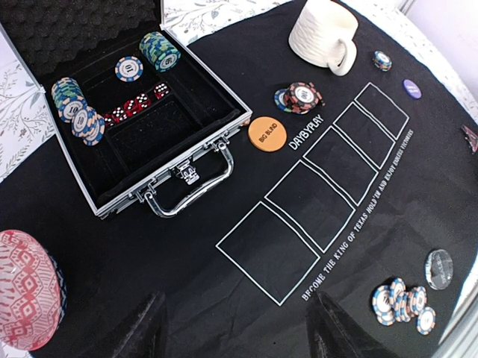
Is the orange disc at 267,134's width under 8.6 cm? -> yep
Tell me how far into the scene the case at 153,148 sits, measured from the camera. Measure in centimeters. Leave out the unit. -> 28.1
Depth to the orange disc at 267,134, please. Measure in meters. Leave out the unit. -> 0.312
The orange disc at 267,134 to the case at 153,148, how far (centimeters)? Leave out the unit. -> 13.9
